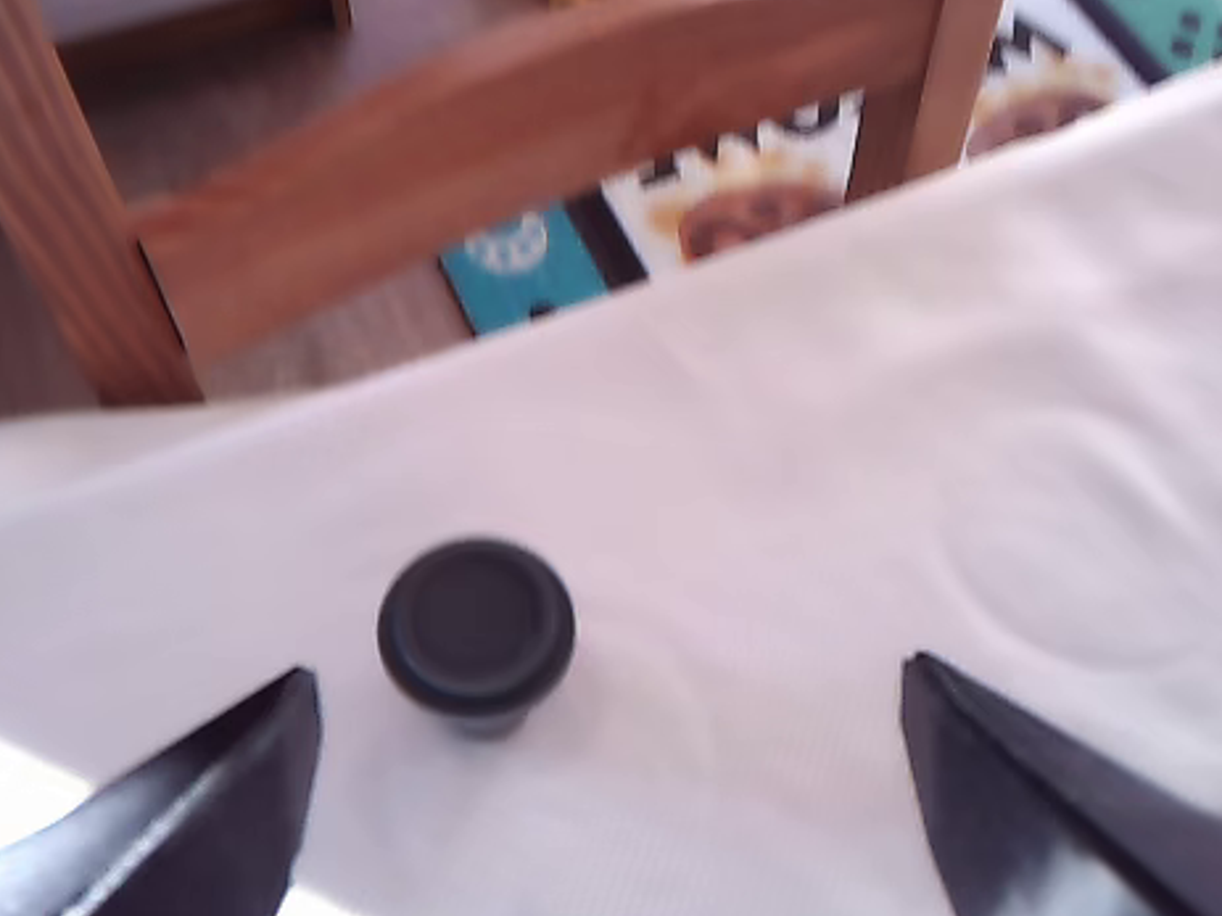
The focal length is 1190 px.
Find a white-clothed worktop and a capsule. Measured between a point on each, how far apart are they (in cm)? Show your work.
White-clothed worktop: pixel (893, 450), depth ≈ 29.4 cm
Capsule: pixel (476, 629), depth ≈ 22.9 cm
Offset in the image plane ≈ 10.3 cm
Depth offset = 29.4 - 22.9 = 6.5 cm
Total distance = sqrt(offset in the image plane^2 + depth offset^2) = sqrt(10.3^2 + 6.5^2) = 12.2 cm
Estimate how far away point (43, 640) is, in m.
0.261
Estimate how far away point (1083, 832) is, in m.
0.091
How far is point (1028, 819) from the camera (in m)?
0.100
